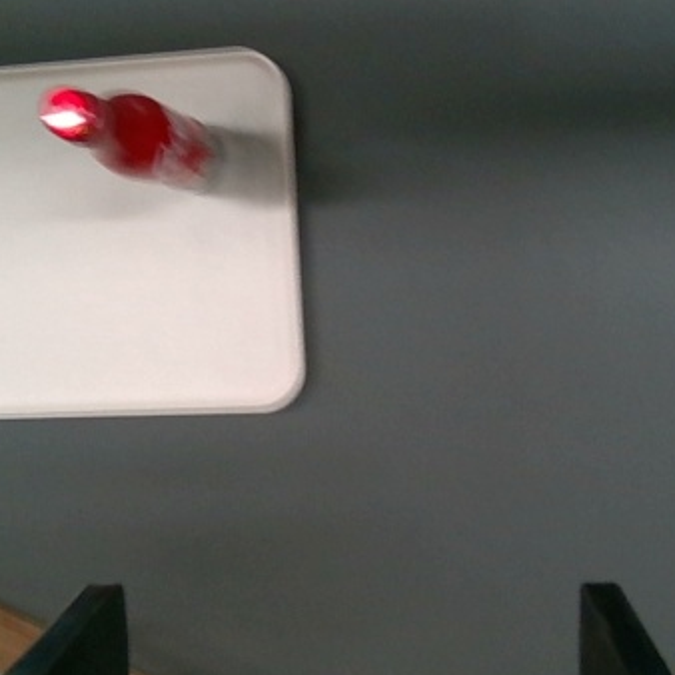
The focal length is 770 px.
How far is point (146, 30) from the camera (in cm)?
57.0
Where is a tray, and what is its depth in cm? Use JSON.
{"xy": [6, 296], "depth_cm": 59.8}
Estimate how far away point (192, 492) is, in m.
0.600
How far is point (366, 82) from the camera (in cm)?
56.0
